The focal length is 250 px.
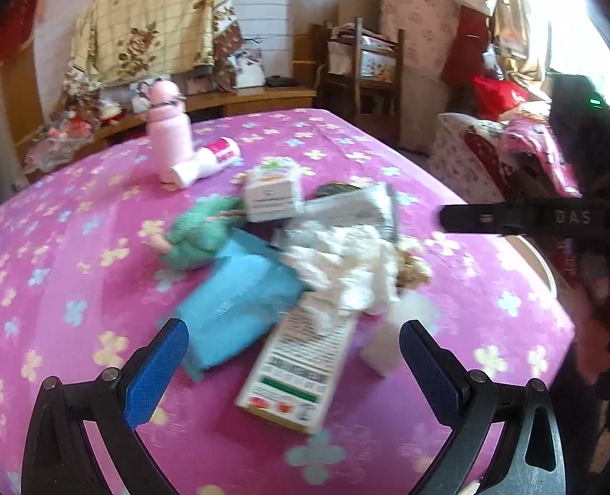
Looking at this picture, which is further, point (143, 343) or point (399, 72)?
point (399, 72)

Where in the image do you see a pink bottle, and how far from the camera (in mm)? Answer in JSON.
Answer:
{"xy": [169, 130], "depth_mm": 305}

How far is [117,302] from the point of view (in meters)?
0.199

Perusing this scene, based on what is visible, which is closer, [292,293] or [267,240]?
[292,293]

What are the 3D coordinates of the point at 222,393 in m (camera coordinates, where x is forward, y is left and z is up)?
(0.154, 0.059, -0.106)

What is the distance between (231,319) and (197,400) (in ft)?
0.227

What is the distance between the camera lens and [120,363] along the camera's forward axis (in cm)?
15.5

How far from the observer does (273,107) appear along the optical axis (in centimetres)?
129.9

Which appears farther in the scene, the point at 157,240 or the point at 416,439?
the point at 157,240

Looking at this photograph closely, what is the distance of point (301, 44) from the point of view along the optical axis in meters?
1.318

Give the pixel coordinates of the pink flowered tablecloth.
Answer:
(73, 232)

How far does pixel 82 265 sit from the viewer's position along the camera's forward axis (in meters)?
0.227

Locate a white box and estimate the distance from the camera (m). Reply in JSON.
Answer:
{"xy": [271, 191], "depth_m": 0.225}

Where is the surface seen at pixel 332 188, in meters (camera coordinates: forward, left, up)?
(0.313, -0.035, 0.075)

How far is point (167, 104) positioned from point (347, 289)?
34.8cm

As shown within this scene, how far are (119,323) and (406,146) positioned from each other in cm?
186.9

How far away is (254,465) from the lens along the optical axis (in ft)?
0.384

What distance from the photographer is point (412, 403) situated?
152 millimetres

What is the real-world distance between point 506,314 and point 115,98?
1821mm

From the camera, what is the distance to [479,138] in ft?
2.238
